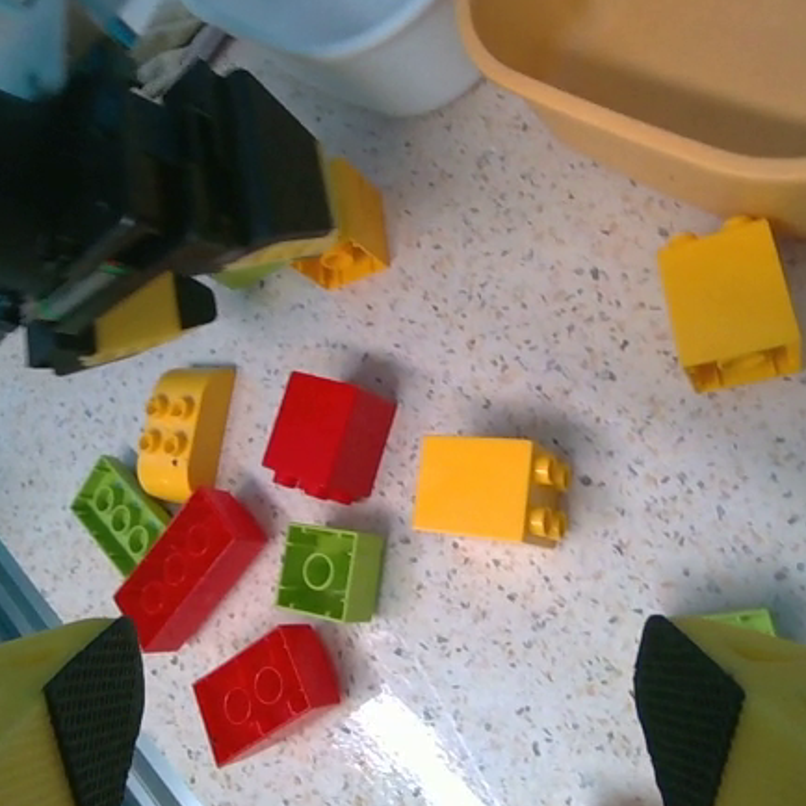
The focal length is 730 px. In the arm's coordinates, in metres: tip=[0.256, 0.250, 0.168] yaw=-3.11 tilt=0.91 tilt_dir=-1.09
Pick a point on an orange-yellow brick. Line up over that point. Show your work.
Orange-yellow brick: pixel (487, 489)
Where the gripper would land: (638, 641)
Gap right in the picture ≈ -0.034 m
Gap up in the picture ≈ 0.046 m
Picture right, in the arm's axes = (cos(yaw), sin(yaw)) = (cos(-3.11), sin(-3.11)) = (-1.000, -0.032)
Picture up, in the arm's axes = (-sin(yaw), cos(yaw)) = (0.032, -1.000)
Move = gap right × picture right + gap up × picture up = -0.034 × (-1.000, -0.032) + 0.046 × (0.032, -1.000) = (0.035, -0.045) m
Goal = tip + move = (0.256, 0.250) + (0.035, -0.045) = (0.291, 0.205) m
Length of the move = √(0.035² + (-0.045)²) = 0.057 m
Lined up to begin with (within 0.02 m)? 0.057 ≥ 0.02, so no
